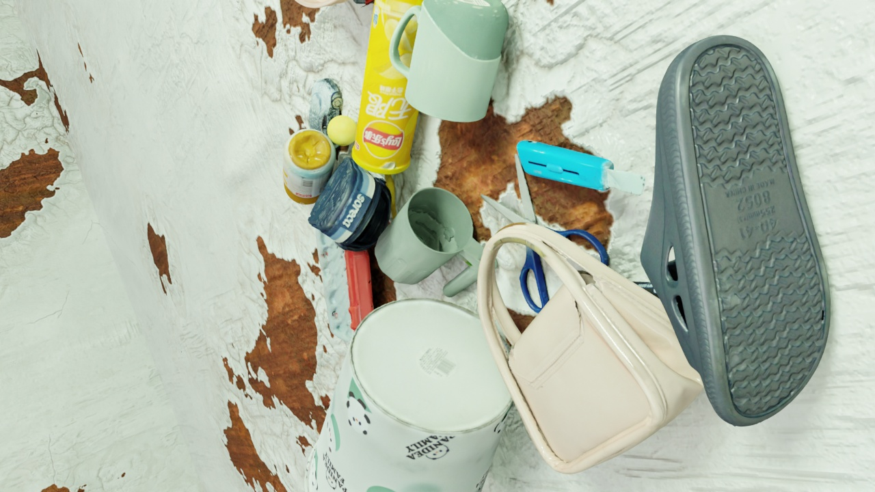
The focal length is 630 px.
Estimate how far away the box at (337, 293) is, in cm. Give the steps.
Edge pixels: (328, 238), (344, 340)
Real size ≈ 15.7 cm
Size in pixels = √((344 − 328)² + (340 − 238)²) = 103 px
Distance = focal length × real size ÷ size in pixels = 630 × 15.7 ÷ 103 = 96.0 cm
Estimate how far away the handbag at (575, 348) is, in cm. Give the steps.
Edge pixels: (515, 223), (632, 447)
Real size ≈ 23.8 cm
Size in pixels = √((632 − 515)² + (447 − 223)²) = 253 px
Distance = focal length × real size ÷ size in pixels = 630 × 23.8 ÷ 253 = 59.3 cm
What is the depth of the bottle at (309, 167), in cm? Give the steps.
Edge pixels: (309, 129), (309, 204)
Real size ≈ 10.6 cm
Size in pixels = 204 − 129 = 75 px
Distance = focal length × real size ÷ size in pixels = 630 × 10.6 ÷ 75 = 89.0 cm
